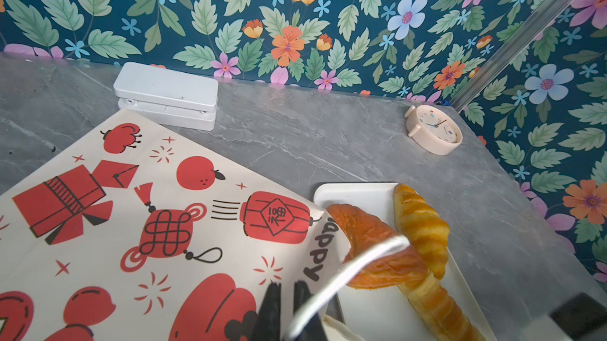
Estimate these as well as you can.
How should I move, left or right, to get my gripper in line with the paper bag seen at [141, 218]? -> Left.
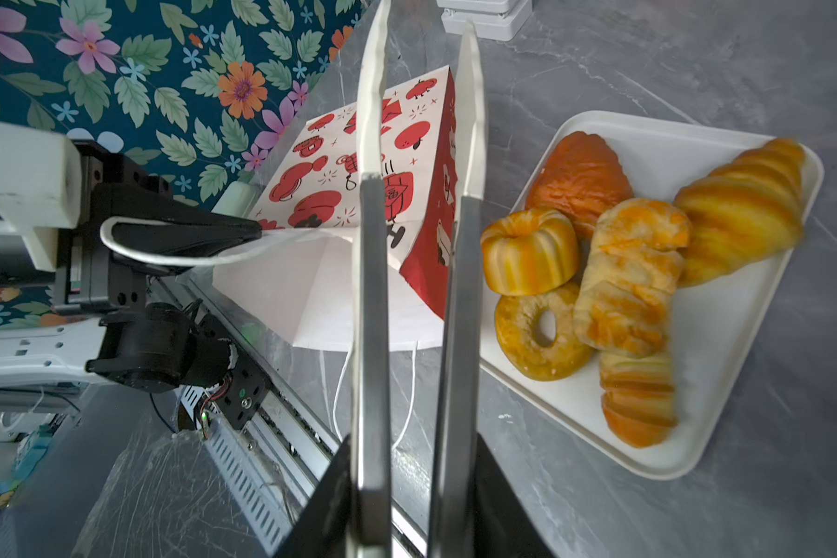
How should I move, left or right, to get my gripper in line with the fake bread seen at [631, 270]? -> Right.
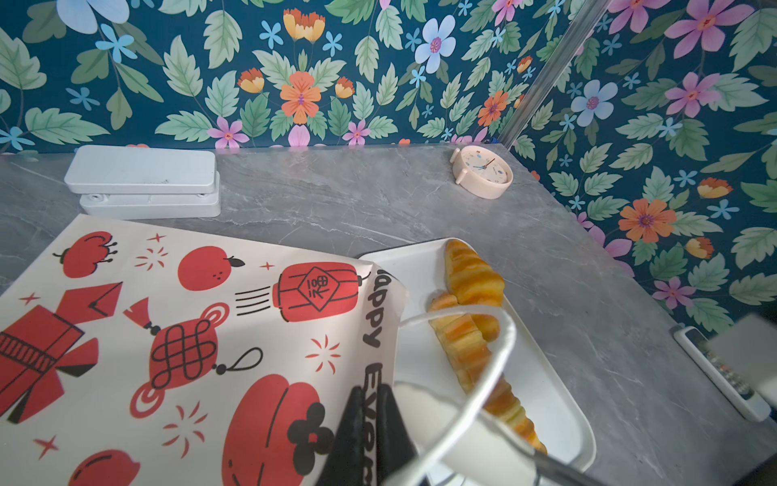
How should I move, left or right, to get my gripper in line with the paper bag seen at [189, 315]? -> Left.
